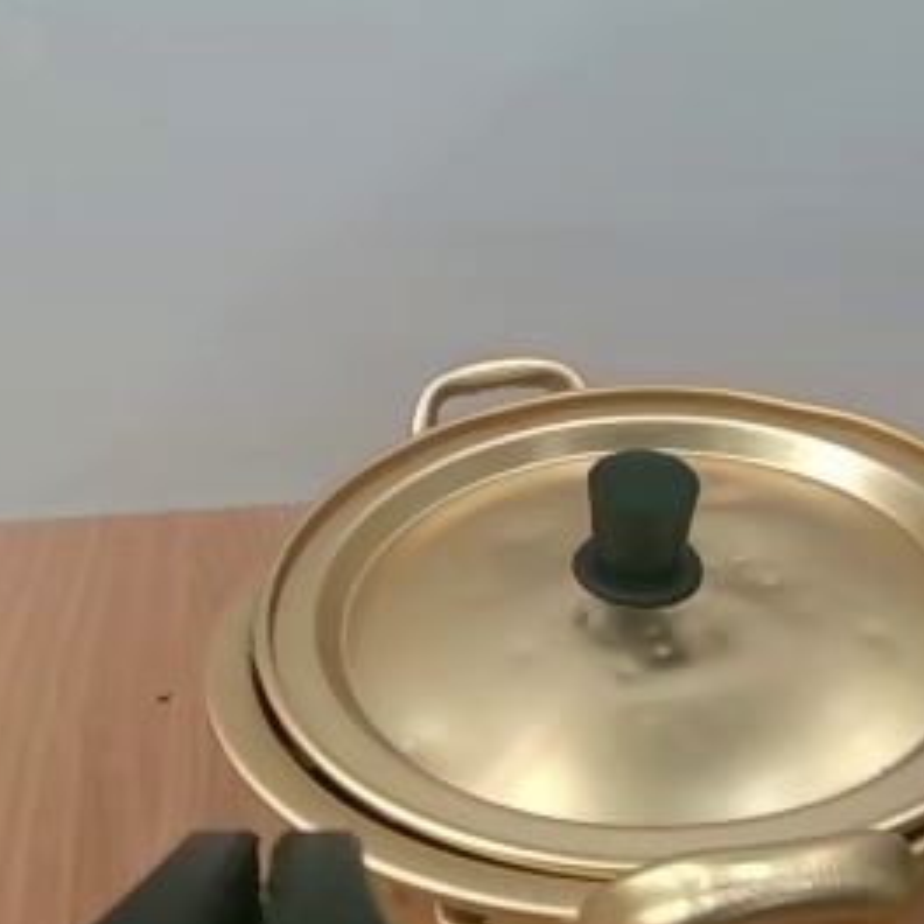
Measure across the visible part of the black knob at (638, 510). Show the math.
True span ≈ 3.2 cm
Edges: (638, 453), (638, 607)
Span in pixels = 607 - 453 = 154 px
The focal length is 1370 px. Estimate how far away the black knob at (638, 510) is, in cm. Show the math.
Depth = focal length * true span / span in pixels = 1370 * 3.2 / 154 = 28.5 cm
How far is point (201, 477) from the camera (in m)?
0.48
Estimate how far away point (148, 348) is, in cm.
46.0
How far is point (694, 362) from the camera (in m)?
0.48
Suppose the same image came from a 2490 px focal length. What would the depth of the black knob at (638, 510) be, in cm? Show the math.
Depth = focal length * true span / span in pixels = 2490 * 3.2 / 154 = 51.7 cm
